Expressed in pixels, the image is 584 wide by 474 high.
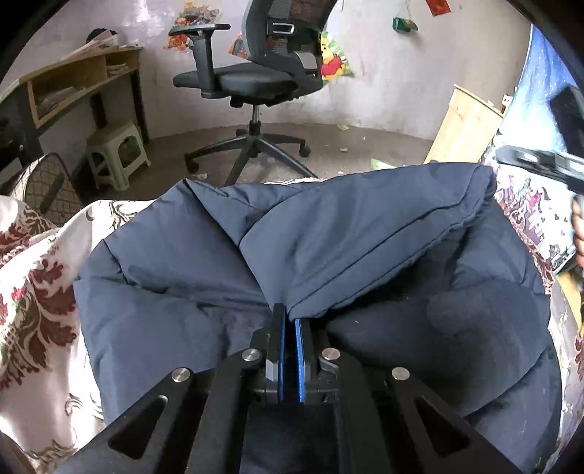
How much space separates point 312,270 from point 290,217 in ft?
0.124

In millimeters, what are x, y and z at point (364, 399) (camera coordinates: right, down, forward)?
(23, 44, 55)

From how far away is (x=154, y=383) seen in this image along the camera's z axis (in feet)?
0.265

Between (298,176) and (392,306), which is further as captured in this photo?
(298,176)

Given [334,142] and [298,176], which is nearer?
[298,176]

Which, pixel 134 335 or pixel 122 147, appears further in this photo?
pixel 122 147

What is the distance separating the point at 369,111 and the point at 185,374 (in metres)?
2.093

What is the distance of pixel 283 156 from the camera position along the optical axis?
90.2 cm

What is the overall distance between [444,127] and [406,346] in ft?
4.879

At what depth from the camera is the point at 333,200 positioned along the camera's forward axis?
5.39 inches

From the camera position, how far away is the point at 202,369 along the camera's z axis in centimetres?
9.5

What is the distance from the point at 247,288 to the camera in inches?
5.17

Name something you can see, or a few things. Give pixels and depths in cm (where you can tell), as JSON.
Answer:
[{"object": "dark navy padded jacket", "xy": [329, 255], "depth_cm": 12.1}, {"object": "black office chair", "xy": [256, 80], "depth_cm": 52.9}, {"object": "wooden desk", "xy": [73, 84]}, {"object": "pale green plastic stool", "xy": [117, 153], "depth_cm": 77.8}]

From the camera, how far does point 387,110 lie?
157.3 cm

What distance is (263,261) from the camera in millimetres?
131

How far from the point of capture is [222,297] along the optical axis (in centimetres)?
13.1

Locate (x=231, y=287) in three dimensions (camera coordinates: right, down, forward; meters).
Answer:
(-0.034, 0.020, 0.131)
